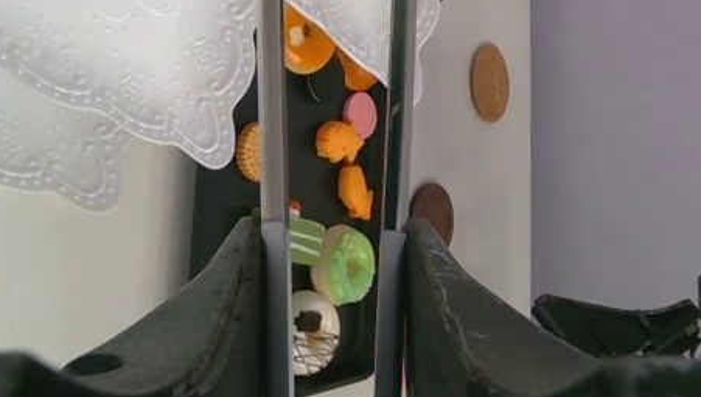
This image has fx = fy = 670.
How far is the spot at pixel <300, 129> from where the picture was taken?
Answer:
57.7cm
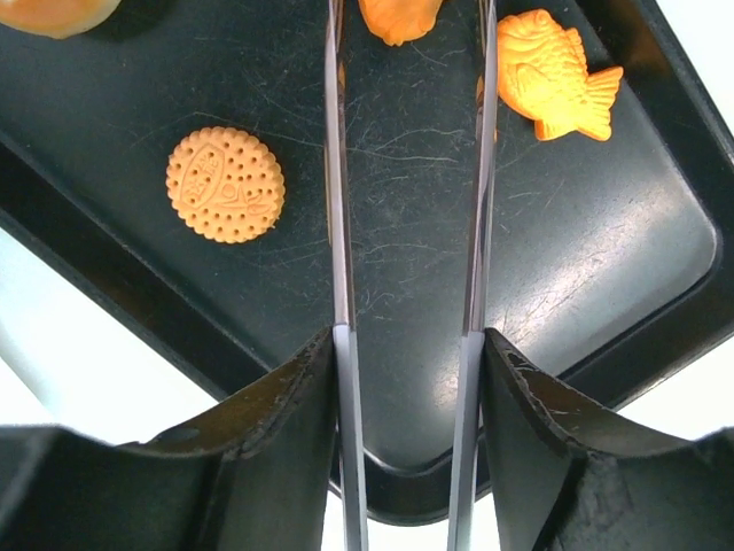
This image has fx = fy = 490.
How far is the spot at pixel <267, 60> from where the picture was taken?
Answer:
19.9cm
